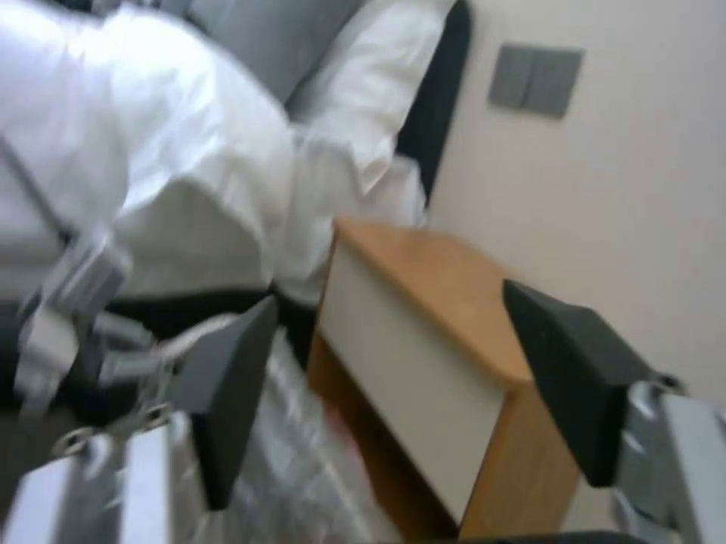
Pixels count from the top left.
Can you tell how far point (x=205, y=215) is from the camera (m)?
0.535
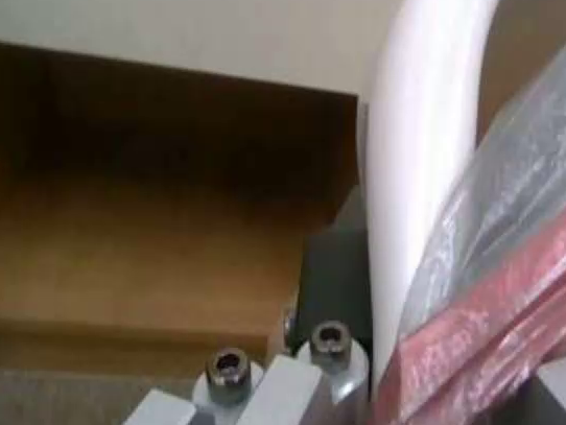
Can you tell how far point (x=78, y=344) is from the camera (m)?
0.525
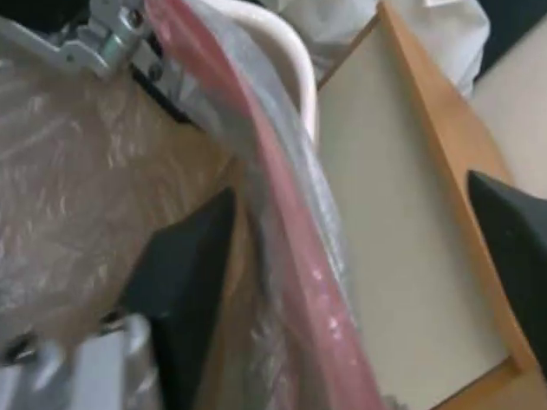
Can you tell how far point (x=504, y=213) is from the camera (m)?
0.103
